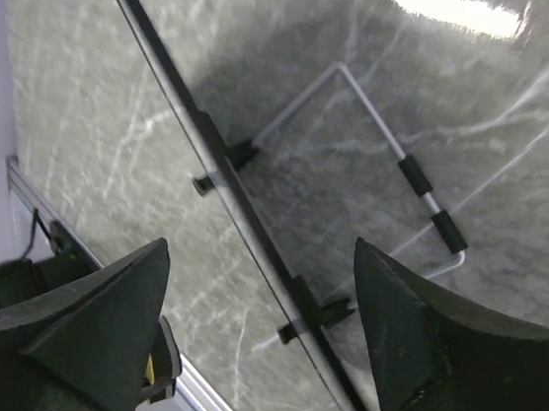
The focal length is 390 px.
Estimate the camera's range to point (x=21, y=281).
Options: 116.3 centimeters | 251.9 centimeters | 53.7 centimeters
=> 53.7 centimeters
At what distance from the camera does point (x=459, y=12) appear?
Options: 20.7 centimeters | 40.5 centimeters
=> 20.7 centimeters
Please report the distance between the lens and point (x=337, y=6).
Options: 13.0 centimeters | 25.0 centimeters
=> 25.0 centimeters
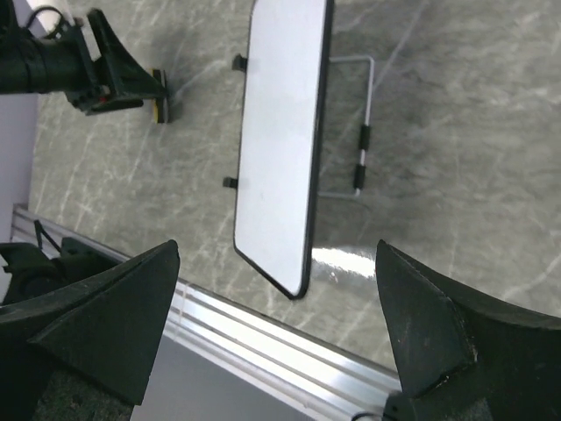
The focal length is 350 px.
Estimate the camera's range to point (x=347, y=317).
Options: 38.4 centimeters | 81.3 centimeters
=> 38.4 centimeters
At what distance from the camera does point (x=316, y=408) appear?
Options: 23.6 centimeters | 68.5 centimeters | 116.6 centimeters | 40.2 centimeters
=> 40.2 centimeters
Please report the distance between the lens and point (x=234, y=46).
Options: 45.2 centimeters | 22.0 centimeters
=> 45.2 centimeters
